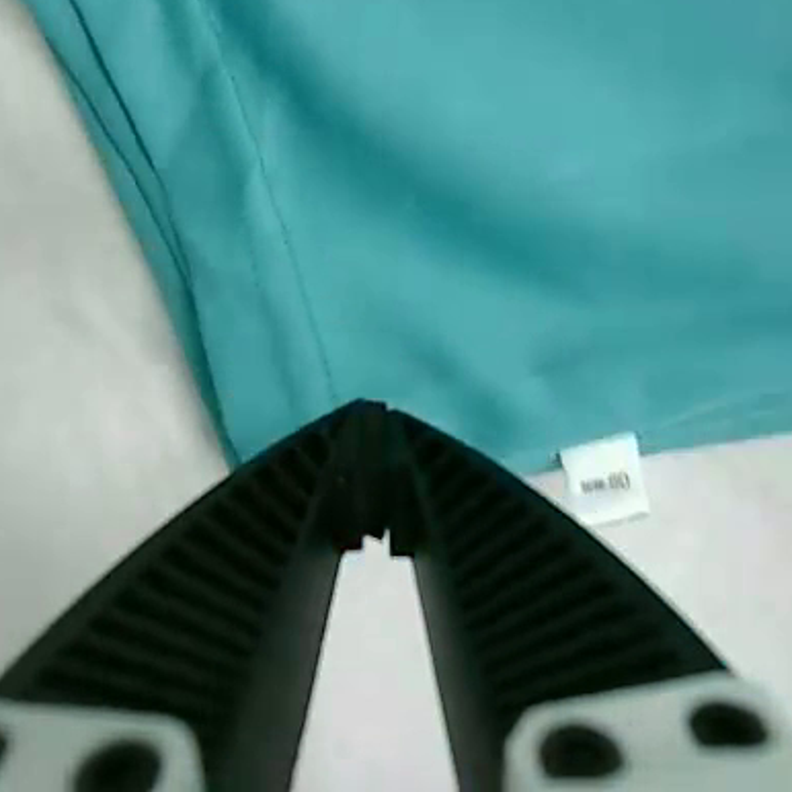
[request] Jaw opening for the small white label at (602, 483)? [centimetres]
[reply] Roughly 1.5 cm.
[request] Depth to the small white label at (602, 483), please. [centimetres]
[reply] Roughly 18.1 cm.
